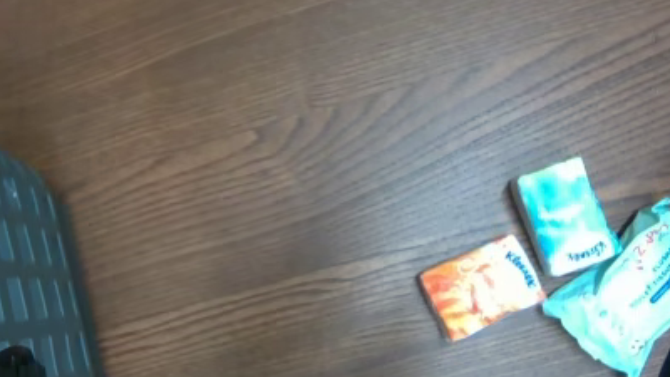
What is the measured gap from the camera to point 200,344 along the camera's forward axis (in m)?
0.419

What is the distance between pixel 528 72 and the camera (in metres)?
0.429

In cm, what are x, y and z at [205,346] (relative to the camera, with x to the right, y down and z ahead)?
(-10.0, 12.1, 41.8)

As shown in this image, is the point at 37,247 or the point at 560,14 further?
the point at 560,14

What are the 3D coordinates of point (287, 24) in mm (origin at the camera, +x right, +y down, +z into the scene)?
(-40, -137, 454)

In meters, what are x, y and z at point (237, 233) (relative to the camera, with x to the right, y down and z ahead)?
(-0.077, 0.036, 0.429)

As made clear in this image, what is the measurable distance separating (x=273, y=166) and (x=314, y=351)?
0.146 meters

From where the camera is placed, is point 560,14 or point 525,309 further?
point 560,14

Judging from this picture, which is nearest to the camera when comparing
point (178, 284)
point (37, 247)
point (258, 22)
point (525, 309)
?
point (37, 247)

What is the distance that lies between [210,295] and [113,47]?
22.9 cm

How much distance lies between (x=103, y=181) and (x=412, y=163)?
9.98 inches

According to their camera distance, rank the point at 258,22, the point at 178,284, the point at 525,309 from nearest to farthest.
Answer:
the point at 525,309
the point at 178,284
the point at 258,22

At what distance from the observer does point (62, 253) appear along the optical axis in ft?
1.331

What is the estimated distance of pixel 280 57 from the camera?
45.0 centimetres

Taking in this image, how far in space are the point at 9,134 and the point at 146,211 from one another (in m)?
0.144

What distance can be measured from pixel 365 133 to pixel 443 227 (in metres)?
0.095

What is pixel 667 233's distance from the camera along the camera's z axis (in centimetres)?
37.4

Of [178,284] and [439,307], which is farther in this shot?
[178,284]

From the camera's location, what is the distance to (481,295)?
1.233 ft

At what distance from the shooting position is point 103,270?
43.5 cm

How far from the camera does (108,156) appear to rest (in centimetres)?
45.0

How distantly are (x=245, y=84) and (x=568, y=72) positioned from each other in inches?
10.17

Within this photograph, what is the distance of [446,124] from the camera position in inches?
16.85
